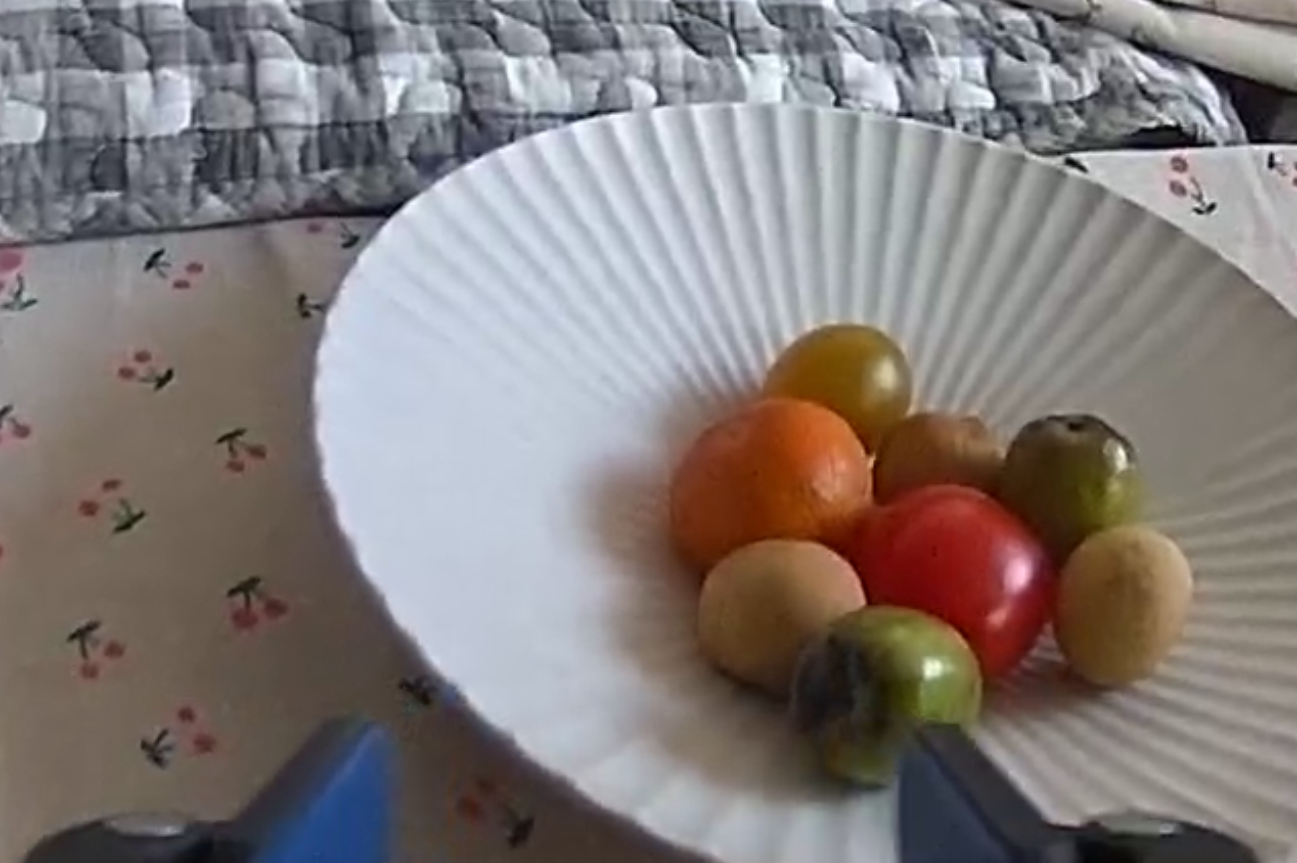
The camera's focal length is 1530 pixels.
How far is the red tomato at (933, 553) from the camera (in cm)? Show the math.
Real size: about 3.7 cm
Edges: (873, 514), (1046, 626)
Size in the image = sqrt((1046 - 873)^2 + (626 - 514)^2) = 206 px
Depth = focal length * real size / size in the image = 1530 * 3.7 / 206 = 27.5 cm
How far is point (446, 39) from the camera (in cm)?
36.8
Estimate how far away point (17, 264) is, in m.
0.327
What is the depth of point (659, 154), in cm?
33.9
